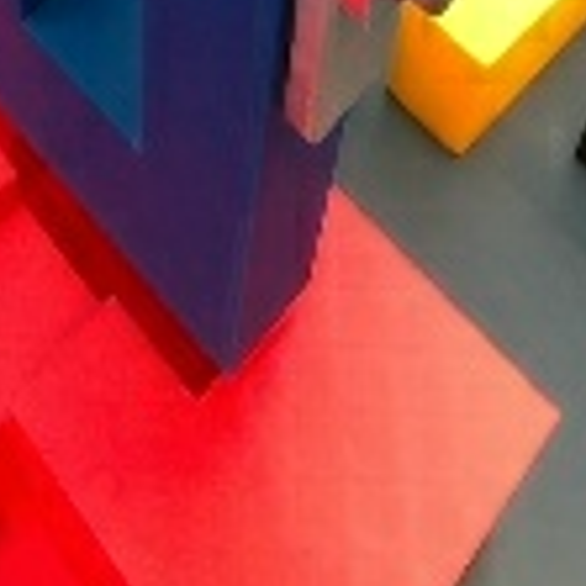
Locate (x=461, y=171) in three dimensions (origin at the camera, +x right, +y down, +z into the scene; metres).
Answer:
(0.062, -0.035, 0.317)

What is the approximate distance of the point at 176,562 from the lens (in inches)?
7.23

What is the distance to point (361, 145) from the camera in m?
0.32

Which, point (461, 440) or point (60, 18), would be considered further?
point (461, 440)

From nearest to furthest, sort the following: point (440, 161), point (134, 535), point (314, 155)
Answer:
point (314, 155)
point (134, 535)
point (440, 161)

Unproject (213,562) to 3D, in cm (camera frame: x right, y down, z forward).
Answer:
(-1.8, 4.4, 18.5)

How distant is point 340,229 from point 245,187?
81 mm

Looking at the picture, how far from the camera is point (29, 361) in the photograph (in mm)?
209

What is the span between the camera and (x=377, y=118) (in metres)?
0.32

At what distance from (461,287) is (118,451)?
14.3cm

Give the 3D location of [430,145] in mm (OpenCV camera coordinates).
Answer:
(52, -43, 320)

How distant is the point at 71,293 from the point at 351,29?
0.12 metres

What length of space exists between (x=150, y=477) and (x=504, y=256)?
0.16 m

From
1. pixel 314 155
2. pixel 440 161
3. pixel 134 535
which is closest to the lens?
pixel 314 155

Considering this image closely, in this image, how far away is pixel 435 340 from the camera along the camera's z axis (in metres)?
0.22

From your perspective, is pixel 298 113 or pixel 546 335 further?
pixel 546 335

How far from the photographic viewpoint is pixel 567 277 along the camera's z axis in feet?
0.99

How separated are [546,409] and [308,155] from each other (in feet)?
0.29

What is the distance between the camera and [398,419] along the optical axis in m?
0.21

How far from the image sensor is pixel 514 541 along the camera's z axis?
25.6cm

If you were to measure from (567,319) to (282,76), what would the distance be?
0.19m

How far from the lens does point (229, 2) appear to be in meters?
0.13

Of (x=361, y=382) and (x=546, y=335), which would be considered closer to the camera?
(x=361, y=382)
